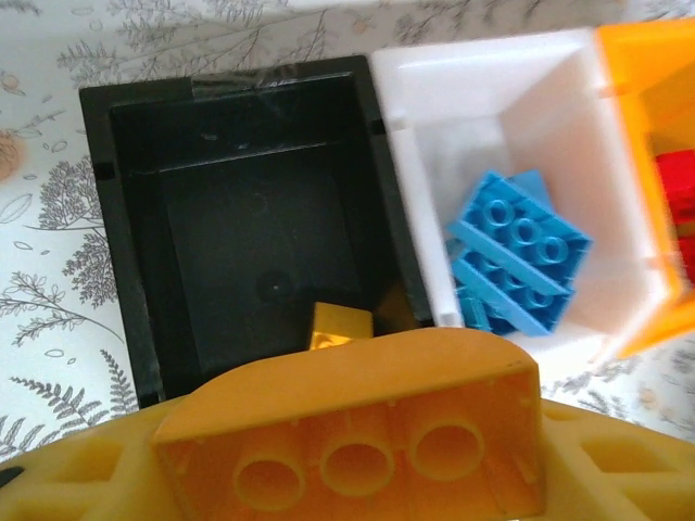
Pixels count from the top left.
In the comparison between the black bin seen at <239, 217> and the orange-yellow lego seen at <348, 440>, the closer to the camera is the orange-yellow lego.
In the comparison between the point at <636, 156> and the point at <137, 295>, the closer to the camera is the point at <137, 295>.
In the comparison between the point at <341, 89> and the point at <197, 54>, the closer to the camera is the point at <341, 89>.
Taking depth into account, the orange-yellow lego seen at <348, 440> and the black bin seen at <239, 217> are 19 cm apart.
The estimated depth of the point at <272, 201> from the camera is 25 cm.
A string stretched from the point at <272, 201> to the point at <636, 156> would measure 19 cm.
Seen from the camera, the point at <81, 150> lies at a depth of 23 cm.
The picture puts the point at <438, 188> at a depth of 27 cm.
